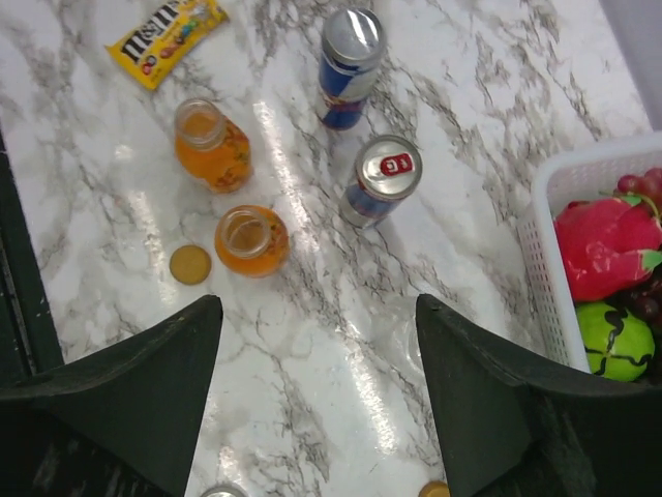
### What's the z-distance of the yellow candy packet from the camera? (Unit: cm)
Around 42.4 centimeters

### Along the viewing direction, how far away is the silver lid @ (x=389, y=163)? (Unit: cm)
Around 31.0 centimeters

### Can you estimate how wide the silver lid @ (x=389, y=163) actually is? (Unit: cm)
Around 5.1 centimeters

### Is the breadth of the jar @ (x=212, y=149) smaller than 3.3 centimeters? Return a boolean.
False

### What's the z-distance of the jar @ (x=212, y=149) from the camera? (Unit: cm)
Around 34.0 centimeters

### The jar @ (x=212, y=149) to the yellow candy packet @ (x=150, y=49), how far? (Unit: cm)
Around 17.8 centimeters

